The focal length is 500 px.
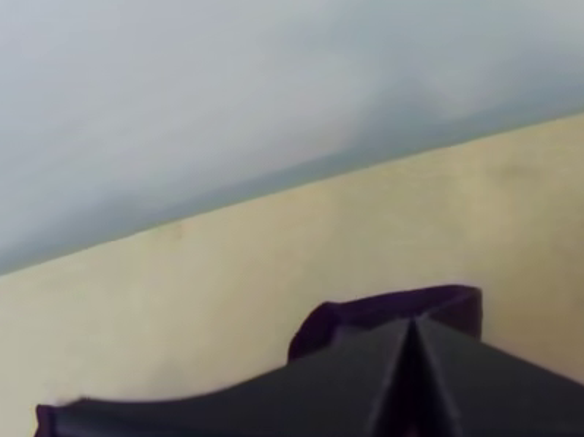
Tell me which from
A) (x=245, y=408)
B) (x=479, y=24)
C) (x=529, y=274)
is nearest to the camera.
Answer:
(x=245, y=408)

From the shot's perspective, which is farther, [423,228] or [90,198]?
[90,198]

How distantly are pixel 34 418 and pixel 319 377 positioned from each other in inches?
19.45

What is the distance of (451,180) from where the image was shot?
14.11 inches

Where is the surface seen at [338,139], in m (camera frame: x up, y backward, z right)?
(0.069, -0.439, 0.040)

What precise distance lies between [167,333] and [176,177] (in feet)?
0.49

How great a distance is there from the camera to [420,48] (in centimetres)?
35.8

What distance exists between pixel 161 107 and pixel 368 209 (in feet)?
0.62

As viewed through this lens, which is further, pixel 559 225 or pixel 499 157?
pixel 499 157

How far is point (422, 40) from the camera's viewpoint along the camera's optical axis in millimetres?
350

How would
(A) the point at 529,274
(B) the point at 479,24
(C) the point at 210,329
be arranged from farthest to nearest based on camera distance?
(C) the point at 210,329, (B) the point at 479,24, (A) the point at 529,274

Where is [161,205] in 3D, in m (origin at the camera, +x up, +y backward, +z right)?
(0.013, -0.506, -0.135)

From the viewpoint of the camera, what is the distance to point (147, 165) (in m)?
0.46

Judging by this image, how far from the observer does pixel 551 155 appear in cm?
33.1

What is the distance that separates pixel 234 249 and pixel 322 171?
0.12m

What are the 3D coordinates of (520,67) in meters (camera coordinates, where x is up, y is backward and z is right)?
(0.126, -0.369, 0.183)

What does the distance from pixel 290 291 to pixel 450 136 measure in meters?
0.20

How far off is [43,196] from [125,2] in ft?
0.85

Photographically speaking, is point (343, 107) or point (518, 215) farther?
point (343, 107)

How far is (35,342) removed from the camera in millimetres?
482

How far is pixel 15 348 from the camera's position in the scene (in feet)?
1.62

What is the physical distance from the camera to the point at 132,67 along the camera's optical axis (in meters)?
0.37

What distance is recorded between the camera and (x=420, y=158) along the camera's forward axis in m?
0.38
